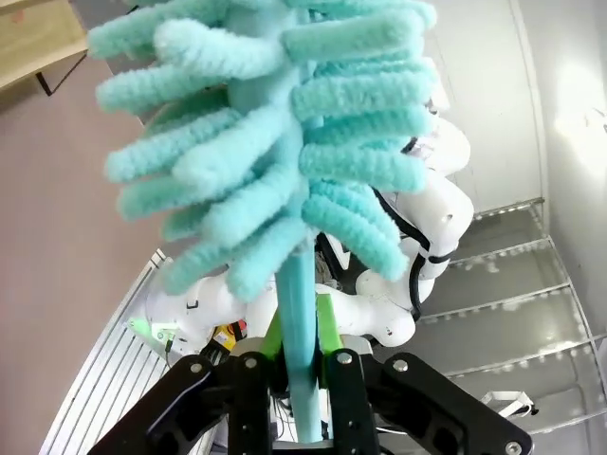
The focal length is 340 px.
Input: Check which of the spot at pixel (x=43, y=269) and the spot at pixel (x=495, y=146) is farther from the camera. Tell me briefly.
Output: I think the spot at pixel (x=495, y=146).
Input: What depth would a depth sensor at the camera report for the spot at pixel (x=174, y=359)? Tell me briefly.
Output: It's 80.6 cm away.
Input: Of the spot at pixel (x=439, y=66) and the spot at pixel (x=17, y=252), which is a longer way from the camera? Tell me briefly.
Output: The farther one is the spot at pixel (x=439, y=66).
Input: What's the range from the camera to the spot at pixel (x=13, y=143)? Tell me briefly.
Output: It's about 41.2 cm away.
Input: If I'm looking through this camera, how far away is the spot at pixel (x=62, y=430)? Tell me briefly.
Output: Roughly 47.6 cm.
